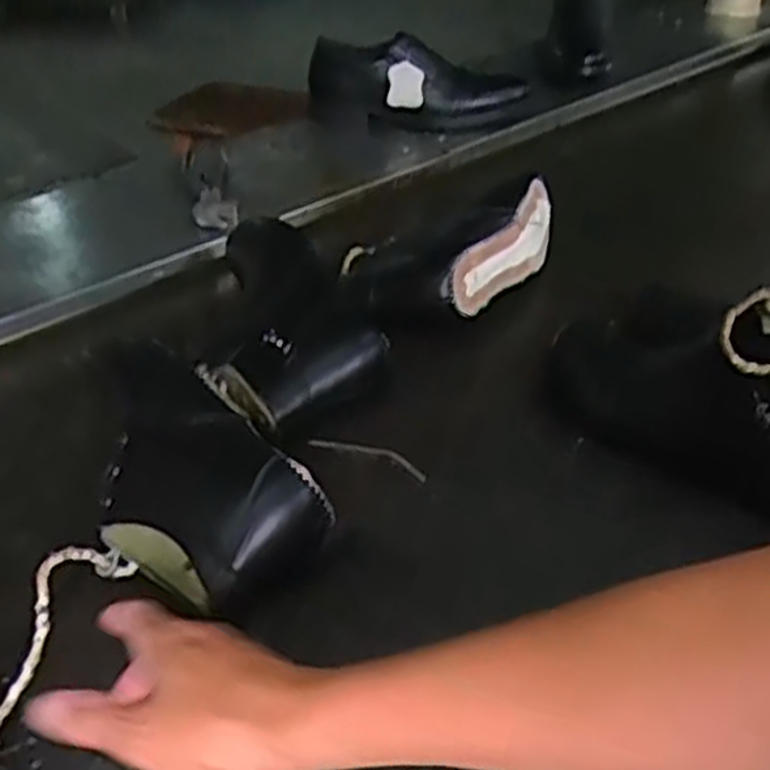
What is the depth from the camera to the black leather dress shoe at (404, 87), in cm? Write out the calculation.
Edge pixels: (316, 41), (519, 104)
Actual size across the line of sight ≈ 25.8 cm
Size in the image = √((519 − 316)² + (104 − 41)²) = 213 px
Focal length ≈ 910 px
Depth = focal length × actual size ÷ size in the image = 910 × 25.8 ÷ 213 = 110.2 cm
